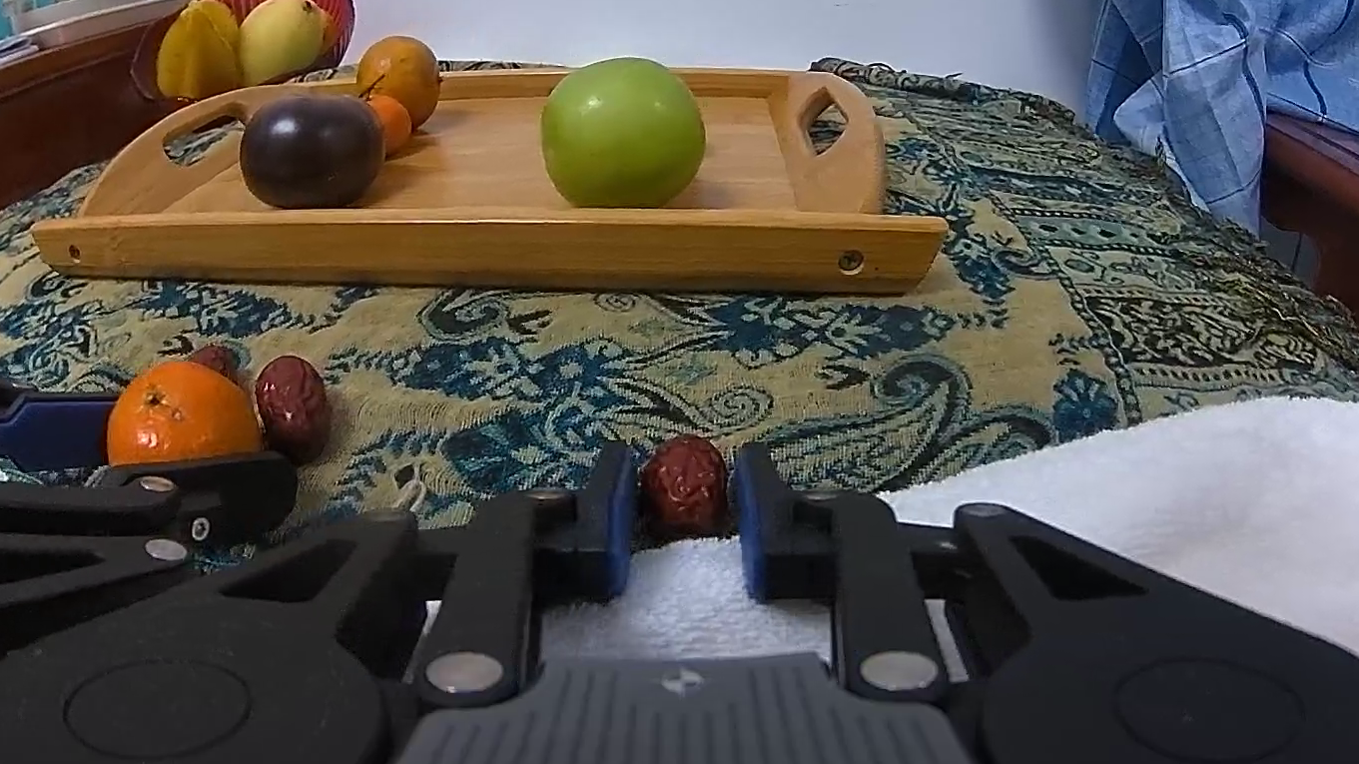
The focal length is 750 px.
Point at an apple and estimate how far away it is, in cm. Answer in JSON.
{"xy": [619, 127], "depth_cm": 24.8}
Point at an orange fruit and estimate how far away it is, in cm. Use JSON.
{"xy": [175, 410], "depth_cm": 14.0}
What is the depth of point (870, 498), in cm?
9.9
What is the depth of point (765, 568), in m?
0.094
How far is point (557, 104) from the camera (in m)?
0.260
